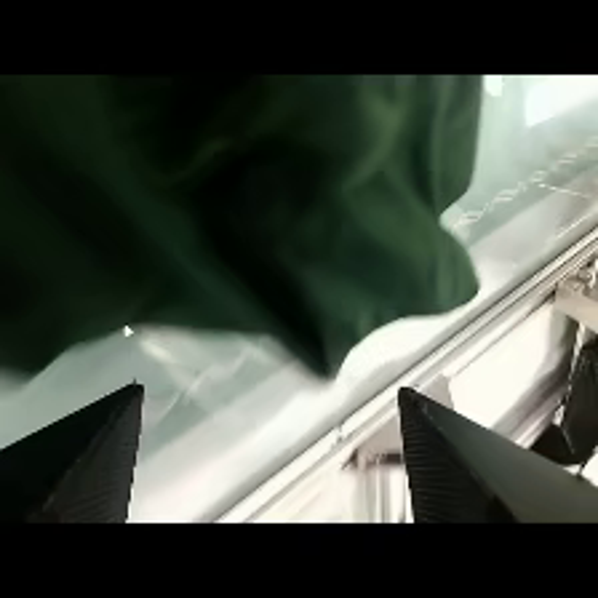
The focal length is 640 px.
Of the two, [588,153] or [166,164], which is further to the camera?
[588,153]

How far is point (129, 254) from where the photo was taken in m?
0.217

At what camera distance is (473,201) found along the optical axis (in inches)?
13.79

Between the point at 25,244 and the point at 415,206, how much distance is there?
0.191 meters

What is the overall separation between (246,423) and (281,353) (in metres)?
0.035

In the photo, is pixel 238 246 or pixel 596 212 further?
pixel 596 212

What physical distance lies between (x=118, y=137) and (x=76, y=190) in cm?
2.2

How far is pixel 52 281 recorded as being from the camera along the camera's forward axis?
0.660ft

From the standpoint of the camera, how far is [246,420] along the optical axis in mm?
289

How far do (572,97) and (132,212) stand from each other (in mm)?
298

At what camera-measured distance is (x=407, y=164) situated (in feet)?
0.987

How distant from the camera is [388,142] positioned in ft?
0.933

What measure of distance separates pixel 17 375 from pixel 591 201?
40.6 cm

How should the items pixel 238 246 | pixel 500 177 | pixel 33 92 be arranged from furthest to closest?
pixel 500 177, pixel 238 246, pixel 33 92

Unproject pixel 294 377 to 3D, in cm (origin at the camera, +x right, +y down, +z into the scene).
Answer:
(0.8, 3.2, 30.1)

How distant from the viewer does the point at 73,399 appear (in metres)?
0.223

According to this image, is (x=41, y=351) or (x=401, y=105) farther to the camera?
(x=401, y=105)

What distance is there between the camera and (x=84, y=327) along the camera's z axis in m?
0.215

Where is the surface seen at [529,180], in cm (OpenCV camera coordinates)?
(15.0, -7.8, 38.4)

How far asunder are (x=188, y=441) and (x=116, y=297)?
0.080 meters

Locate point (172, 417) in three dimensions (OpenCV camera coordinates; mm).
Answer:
(-43, 44, 258)

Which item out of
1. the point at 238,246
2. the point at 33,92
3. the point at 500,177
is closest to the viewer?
the point at 33,92

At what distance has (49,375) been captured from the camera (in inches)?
8.36
